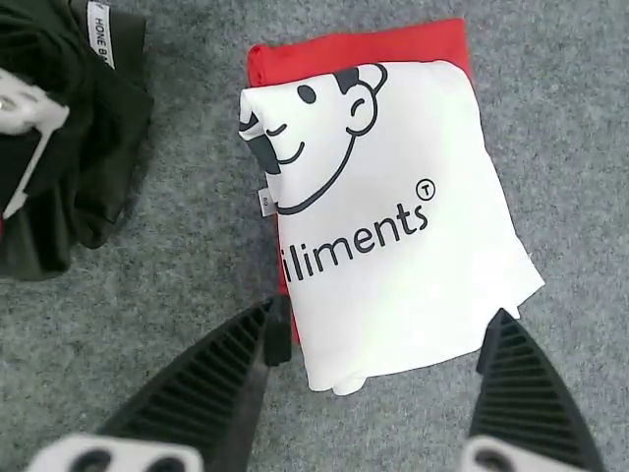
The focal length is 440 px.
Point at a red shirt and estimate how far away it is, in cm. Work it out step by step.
Location: (373, 44)
Opposite edges: (247, 56), (468, 49)
Apparent span = √((468 - 247)² + (56 - 49)²) = 221 px
True span ≈ 14.0 cm
Depth = focal length × true span / apparent span = 440 × 14.0 / 221 = 27.9 cm
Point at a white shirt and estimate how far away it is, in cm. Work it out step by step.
Location: (393, 197)
Opposite edges: (340, 34), (434, 363)
Apparent span = √((434 - 340)² + (363 - 34)²) = 342 px
True span ≈ 19.6 cm
Depth = focal length × true span / apparent span = 440 × 19.6 / 342 = 25.2 cm
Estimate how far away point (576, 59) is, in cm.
33.6
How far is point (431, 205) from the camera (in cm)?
24.3
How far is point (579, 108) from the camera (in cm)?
33.4
